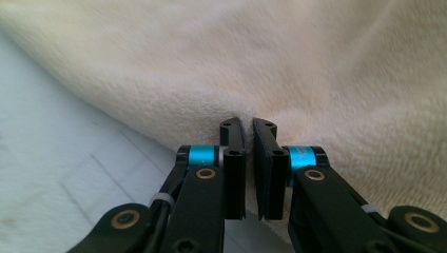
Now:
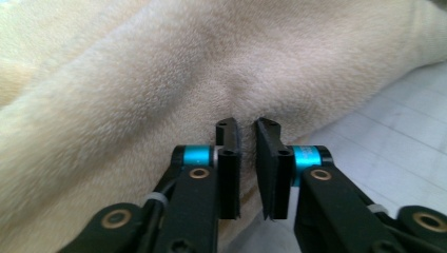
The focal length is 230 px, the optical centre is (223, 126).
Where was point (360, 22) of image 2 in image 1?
out of view
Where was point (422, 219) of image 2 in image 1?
on the gripper
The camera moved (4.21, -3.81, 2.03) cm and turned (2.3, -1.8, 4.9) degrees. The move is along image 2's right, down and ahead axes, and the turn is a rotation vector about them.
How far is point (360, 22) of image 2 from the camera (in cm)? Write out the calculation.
Same point in image 1: out of view, so can't triangulate
Depth ~ 13.1 cm
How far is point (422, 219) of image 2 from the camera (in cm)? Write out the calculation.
Same point in image 1: it moves with the camera, so can't triangulate
Depth ~ 5.8 cm
